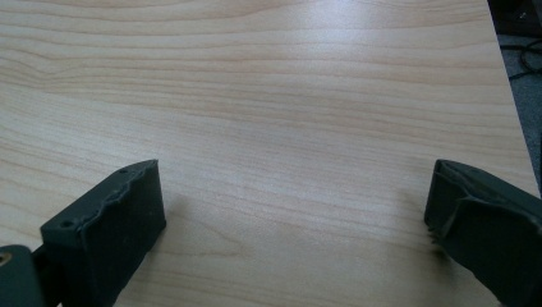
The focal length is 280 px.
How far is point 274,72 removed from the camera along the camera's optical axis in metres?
0.13

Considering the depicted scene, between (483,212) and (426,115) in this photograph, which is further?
(426,115)

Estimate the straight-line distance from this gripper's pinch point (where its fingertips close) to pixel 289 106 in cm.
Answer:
2.7

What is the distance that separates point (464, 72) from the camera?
0.414 ft

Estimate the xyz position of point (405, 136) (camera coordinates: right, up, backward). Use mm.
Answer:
(55, 7, -112)

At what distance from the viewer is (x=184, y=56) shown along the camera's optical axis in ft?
0.43

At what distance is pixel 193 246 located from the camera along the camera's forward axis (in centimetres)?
9.4

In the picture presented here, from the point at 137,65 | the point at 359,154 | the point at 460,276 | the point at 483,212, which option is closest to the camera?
the point at 483,212

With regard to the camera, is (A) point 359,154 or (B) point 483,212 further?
(A) point 359,154

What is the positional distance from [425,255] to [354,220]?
2.5 cm

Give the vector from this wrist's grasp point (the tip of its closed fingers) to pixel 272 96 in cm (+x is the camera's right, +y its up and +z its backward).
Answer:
(-0.8, 3.1, -0.9)

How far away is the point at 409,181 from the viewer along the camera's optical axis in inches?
4.07

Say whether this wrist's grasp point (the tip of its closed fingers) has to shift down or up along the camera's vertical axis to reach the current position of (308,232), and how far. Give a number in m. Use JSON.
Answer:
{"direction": "down", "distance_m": 0.021}

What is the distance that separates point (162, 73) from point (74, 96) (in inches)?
1.55

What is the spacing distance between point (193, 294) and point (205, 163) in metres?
0.05

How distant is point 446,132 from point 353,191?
0.05 meters

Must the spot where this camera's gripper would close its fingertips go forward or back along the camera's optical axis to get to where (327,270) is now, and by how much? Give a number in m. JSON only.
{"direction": "back", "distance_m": 0.022}

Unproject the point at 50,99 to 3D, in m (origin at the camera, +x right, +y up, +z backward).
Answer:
(-0.097, 0.024, -0.122)

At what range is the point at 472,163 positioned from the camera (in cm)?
10.6

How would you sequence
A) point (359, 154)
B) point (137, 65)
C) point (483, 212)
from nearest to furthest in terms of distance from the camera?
point (483, 212)
point (359, 154)
point (137, 65)

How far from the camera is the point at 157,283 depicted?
8.9 cm

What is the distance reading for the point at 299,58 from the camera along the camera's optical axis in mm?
131

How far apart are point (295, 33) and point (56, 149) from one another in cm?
11.7

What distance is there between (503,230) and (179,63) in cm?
13.1

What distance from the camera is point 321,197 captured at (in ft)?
0.33

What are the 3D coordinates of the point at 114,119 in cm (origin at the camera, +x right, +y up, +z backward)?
(-6.6, 1.4, -11.6)

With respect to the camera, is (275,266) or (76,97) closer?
(275,266)
